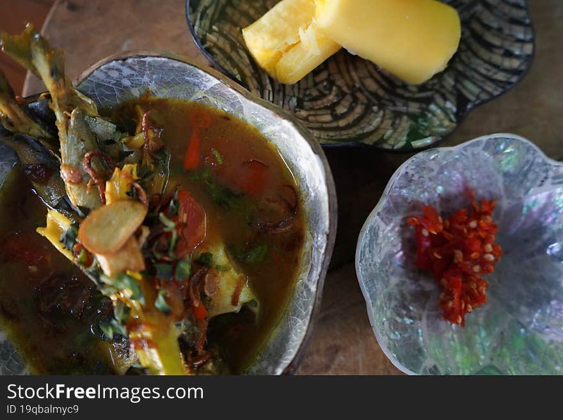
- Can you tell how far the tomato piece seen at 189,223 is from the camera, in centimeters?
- 31.5 cm
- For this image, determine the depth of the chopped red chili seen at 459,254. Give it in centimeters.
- 34.6 cm
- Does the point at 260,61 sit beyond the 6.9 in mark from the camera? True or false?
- true
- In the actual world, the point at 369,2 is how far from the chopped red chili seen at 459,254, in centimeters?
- 12.5 cm
